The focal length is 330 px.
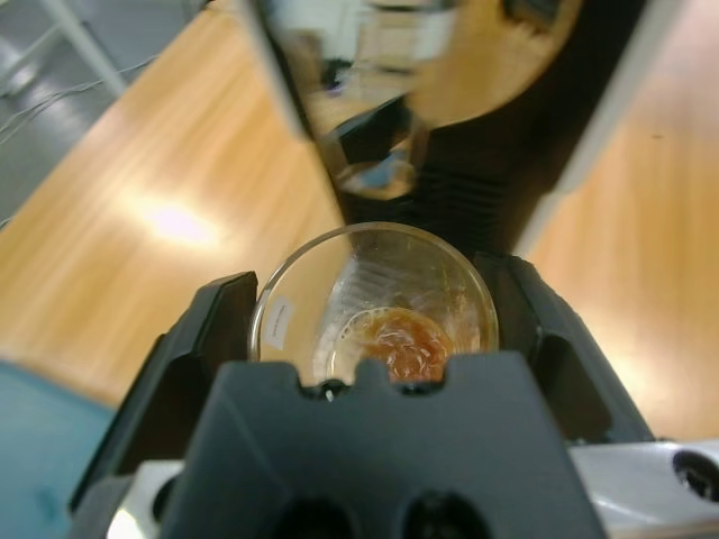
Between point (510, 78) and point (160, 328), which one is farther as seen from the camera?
point (160, 328)

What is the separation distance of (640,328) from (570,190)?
14.0 centimetres

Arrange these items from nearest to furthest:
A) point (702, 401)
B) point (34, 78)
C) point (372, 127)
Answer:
point (372, 127)
point (702, 401)
point (34, 78)

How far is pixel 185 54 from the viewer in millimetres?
366

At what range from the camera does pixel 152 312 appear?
0.776 feet

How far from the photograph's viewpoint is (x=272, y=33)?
0.084 metres

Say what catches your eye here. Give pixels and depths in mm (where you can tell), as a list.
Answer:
- clear glass tumbler (376, 304)
- wooden table (147, 215): 276 mm

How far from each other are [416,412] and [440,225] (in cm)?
10.5

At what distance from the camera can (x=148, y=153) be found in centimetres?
30.7

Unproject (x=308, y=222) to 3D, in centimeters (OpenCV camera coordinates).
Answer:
(-4.4, -5.2, 25.3)

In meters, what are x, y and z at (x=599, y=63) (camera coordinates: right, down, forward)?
(0.049, -0.048, 0.069)

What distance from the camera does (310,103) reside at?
9.9 centimetres

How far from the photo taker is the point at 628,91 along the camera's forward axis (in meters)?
0.074

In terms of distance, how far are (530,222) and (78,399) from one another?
28.3 centimetres

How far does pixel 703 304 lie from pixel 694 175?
0.337 feet

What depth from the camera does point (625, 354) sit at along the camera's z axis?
0.189m

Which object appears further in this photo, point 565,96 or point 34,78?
point 34,78

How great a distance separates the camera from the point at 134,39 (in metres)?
1.940
